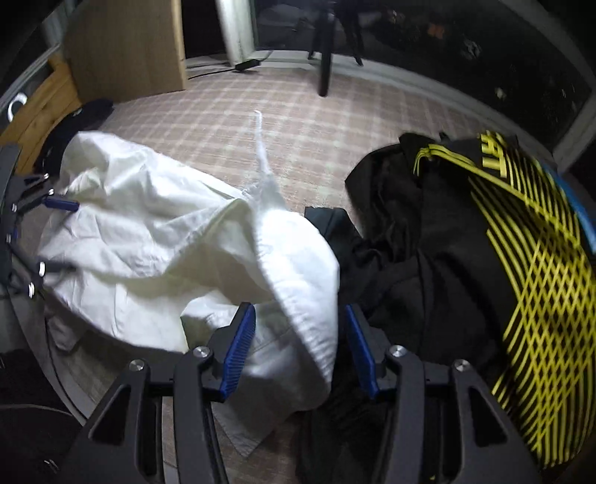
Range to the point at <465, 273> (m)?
approximately 0.118 m

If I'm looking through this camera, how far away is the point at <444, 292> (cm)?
approximately 11.9 cm

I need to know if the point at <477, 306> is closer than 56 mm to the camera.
no

